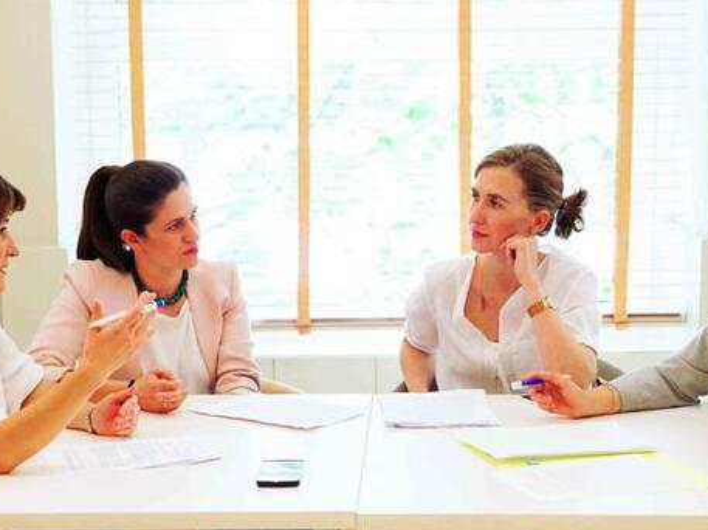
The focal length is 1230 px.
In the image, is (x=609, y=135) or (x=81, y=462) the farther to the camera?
(x=609, y=135)

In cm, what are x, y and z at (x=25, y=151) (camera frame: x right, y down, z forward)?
(-100, -35, 373)

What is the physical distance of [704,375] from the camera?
2.48 meters

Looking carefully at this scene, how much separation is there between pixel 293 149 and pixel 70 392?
2104mm

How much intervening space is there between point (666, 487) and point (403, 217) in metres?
2.21

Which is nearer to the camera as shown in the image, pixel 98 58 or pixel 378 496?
pixel 378 496

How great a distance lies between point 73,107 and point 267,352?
3.31 ft

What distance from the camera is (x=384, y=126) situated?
3970mm

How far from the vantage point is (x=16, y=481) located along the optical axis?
1.94 m

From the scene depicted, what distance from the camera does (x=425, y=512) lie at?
178 centimetres

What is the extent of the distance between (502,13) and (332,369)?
1.25 m

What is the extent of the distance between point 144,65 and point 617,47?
1500 mm

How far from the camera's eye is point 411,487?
190 centimetres

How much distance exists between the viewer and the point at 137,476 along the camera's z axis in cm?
197

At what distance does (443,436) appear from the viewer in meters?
2.23

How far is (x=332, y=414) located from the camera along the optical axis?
7.88ft

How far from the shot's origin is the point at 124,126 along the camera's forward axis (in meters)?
3.99

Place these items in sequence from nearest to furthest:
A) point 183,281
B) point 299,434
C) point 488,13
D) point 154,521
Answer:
point 154,521 → point 299,434 → point 183,281 → point 488,13

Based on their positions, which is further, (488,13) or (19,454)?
(488,13)

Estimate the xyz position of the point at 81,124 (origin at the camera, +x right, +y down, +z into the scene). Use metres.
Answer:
(-0.88, -0.45, 3.98)

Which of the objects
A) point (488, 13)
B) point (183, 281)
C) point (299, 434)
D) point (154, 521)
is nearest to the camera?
point (154, 521)

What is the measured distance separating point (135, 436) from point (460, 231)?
1901 mm

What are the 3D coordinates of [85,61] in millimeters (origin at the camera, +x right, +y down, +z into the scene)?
(-861, -654, 3954)
